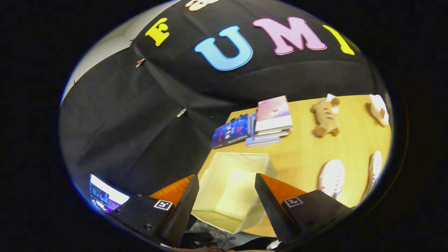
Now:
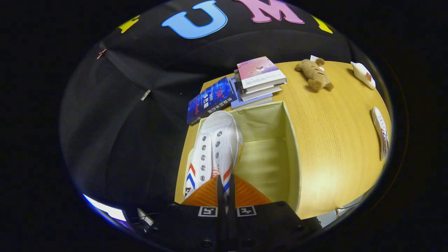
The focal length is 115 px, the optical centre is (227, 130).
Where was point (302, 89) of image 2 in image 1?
[308, 133]
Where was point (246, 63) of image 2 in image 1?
[266, 102]
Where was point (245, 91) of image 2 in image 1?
[257, 133]
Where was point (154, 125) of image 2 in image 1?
[183, 139]
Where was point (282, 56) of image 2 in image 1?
[304, 90]
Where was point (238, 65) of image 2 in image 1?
[259, 103]
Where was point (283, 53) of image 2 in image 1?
[305, 87]
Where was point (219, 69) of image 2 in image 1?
[247, 100]
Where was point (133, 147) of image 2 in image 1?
[160, 154]
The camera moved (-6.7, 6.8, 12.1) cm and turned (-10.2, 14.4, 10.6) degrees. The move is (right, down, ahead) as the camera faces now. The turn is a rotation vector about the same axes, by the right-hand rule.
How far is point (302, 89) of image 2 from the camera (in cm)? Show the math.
Match in image 1: (308, 133)
Lens distortion: too large to triangulate
Depth ≈ 37.7 cm
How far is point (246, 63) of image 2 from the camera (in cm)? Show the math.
Match in image 1: (266, 102)
Lens distortion: too large to triangulate
Depth ≈ 45.9 cm
